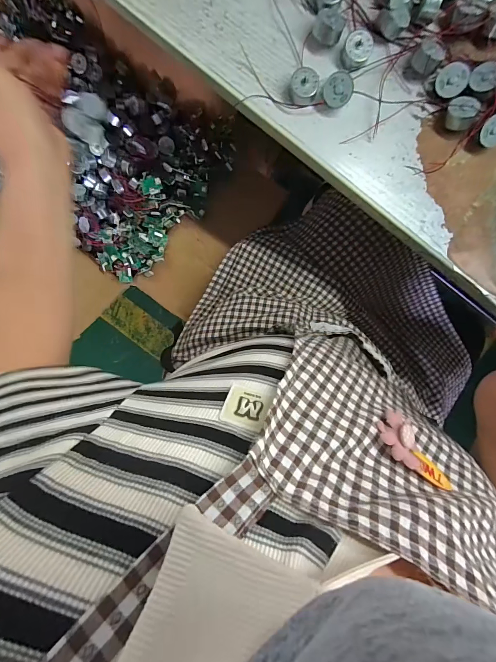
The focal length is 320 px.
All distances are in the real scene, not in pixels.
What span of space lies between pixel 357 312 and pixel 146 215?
352 mm

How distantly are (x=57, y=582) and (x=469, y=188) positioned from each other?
38.1 cm

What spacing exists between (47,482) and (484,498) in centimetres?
26.2

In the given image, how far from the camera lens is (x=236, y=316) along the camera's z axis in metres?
0.400

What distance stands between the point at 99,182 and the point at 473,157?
48.5 cm

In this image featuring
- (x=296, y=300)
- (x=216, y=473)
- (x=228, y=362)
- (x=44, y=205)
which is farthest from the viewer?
(x=296, y=300)

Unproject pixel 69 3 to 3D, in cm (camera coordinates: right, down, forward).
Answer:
(-25.8, -47.3, 45.6)

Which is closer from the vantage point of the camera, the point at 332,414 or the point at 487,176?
the point at 332,414

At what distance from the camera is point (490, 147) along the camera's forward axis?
10.64 inches

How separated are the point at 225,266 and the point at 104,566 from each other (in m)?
0.386

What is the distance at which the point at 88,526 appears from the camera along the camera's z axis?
0.406 feet

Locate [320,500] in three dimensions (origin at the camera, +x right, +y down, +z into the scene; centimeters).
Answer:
(3.7, 8.5, 15.9)

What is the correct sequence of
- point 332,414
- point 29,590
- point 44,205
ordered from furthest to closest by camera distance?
point 44,205 → point 332,414 → point 29,590

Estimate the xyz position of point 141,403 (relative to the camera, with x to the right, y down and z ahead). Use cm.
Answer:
(-6.6, 4.5, 19.5)

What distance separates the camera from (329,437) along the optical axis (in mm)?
186

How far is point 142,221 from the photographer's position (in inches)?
19.47

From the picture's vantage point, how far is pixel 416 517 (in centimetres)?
16.1

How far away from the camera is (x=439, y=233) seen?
0.936ft

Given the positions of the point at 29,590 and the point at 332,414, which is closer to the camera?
the point at 29,590

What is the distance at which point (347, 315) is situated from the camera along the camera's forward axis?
1.461 ft

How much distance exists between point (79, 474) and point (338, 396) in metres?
0.156

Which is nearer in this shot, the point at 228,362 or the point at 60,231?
the point at 228,362

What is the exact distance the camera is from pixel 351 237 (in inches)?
16.23
